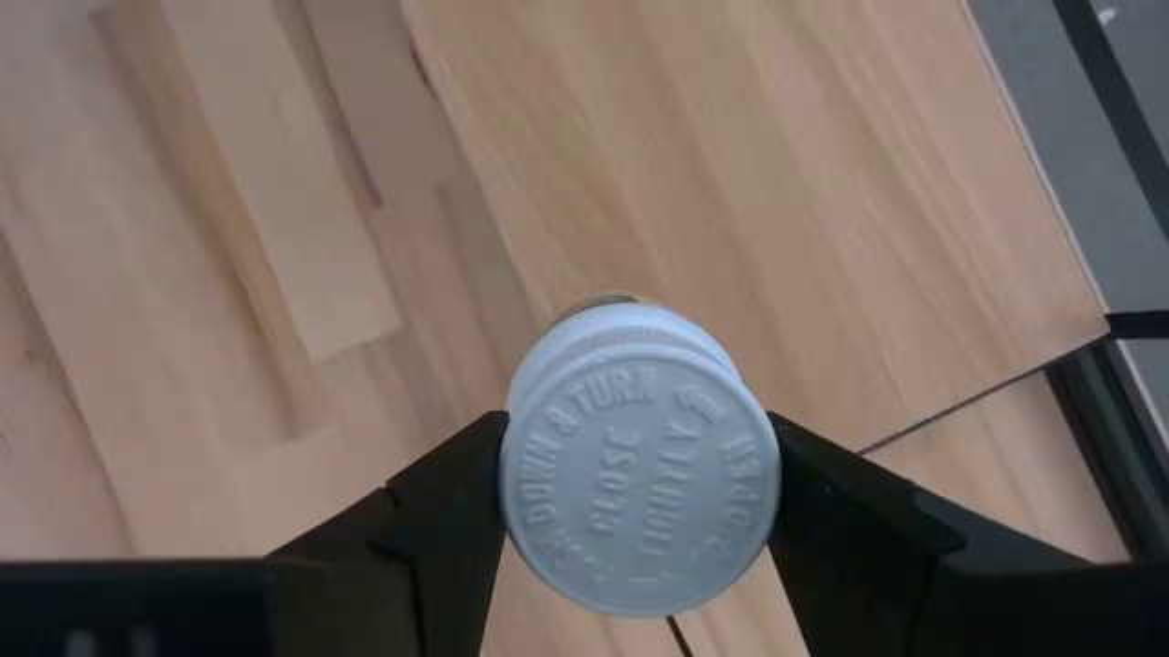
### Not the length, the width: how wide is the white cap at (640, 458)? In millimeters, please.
42 mm

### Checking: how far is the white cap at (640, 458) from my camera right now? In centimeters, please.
8.8 cm

